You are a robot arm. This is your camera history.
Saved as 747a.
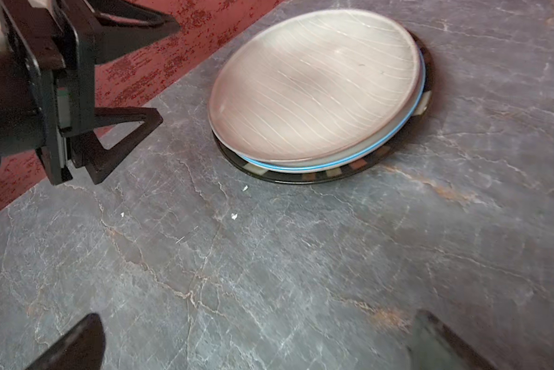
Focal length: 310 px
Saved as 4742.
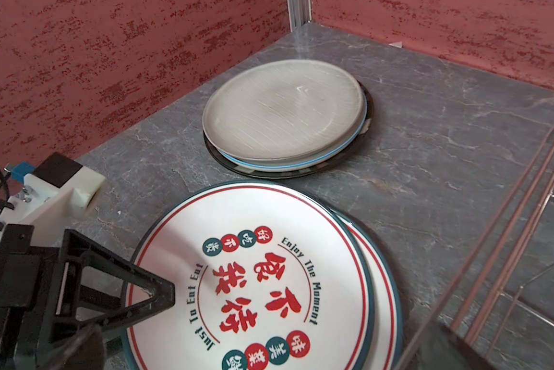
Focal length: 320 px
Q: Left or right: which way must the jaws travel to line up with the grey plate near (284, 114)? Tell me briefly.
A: Right for the grey plate near (284, 114).
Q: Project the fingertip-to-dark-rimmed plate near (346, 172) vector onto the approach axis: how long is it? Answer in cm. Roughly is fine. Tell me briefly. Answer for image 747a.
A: Around 15 cm forward.
